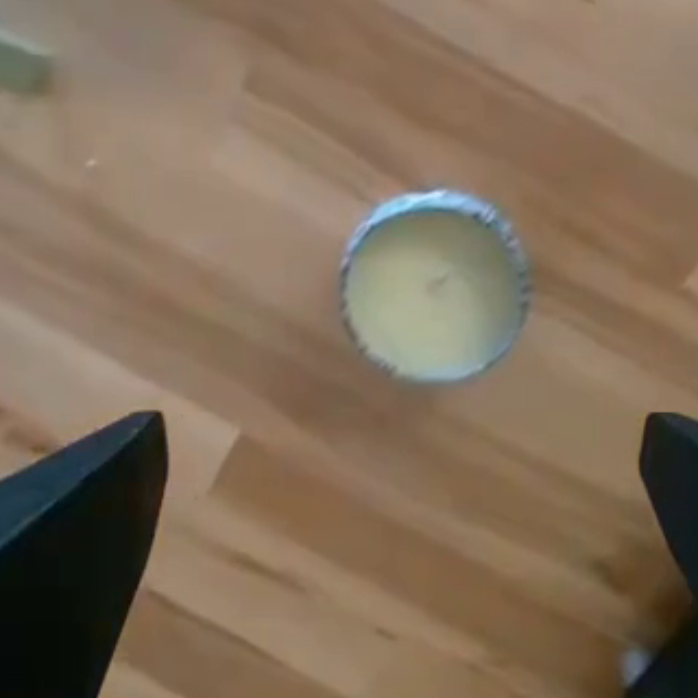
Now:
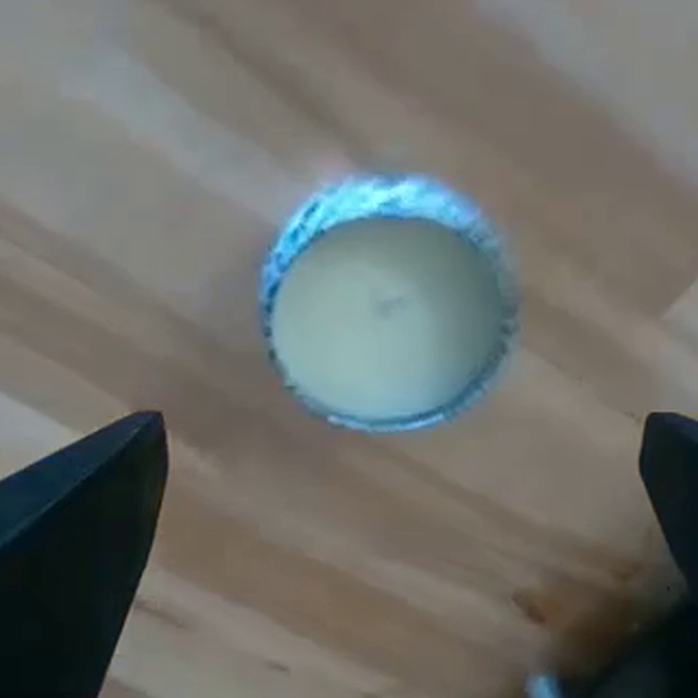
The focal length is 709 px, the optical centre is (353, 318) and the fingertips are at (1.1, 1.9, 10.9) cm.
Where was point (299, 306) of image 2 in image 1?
[366, 284]
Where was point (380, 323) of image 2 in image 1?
[430, 299]
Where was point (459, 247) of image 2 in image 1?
[478, 229]
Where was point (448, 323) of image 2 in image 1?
[481, 293]
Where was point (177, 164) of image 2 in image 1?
[277, 203]
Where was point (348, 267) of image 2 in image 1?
[394, 250]
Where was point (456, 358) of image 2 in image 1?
[491, 320]
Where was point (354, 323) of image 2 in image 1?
[409, 298]
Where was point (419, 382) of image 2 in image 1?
[466, 342]
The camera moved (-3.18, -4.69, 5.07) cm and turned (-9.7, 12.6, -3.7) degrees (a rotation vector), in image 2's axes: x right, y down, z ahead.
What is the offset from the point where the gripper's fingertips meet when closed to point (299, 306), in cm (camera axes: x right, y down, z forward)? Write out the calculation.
Match in image 1: (366, 284)
Lens distortion: small
Without the rotation = (366, 284) rotated by (9.7, -12.6, 3.7) degrees = (213, 155)
Shift in y = 155 - 306 = -151 px
Pixels from centre = 155 - 318 = -163 px
Depth = (focal length · move down - pixels from centre · move ahead) / shift = (709 · (-4.69) - (-163) · 5.07) / (-151) = (-3325.21 - (-826.41)) / (-151) = -2498.8 / (-151) = 16.5 cm
Right of the camera = (x - centre x) · depth / focal length = (299 - 353) · 16.5 / 709 = -1.3 cm
Down from the camera = (y - centre y) · depth / focal length = (306 - 318) · 16.5 / 709 = -0.3 cm
From the fingertips = (right, down, depth) - fingertips = (-1.3, -0.3, 16.5) - (1.1, 1.9, 10.9) = (-2.4, -2.2, 5.6) cm
Would closing now pinch that exact spot? no
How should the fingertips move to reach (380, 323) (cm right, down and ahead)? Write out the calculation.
Match in image 1: (430, 299)
Lens distortion: small
Without the rotation = (430, 299) rotated by (9.7, -12.6, 3.7) degrees = (278, 177)
Shift in y = 177 - 323 = -146 px
Pixels from centre = 177 - 318 = -141 px
Depth = (focal length · move down - pixels from centre · move ahead) / shift = (709 · (-4.69) - (-141) · 5.07) / (-146) = (-3325.21 - (-714.87)) / (-146) = -2610.34 / (-146) = 17.9 cm
Right of the camera = (x - centre x) · depth / focal length = (380 - 353) · 17.9 / 709 = 0.7 cm
Down from the camera = (y - centre y) · depth / focal length = (323 - 318) · 17.9 / 709 = 0.1 cm
From the fingertips = (right, down, depth) - fingertips = (0.7, 0.1, 17.9) - (1.1, 1.9, 10.9) = (-0.4, -1.8, 7.0) cm
Would closing now pinch that exact spot? no
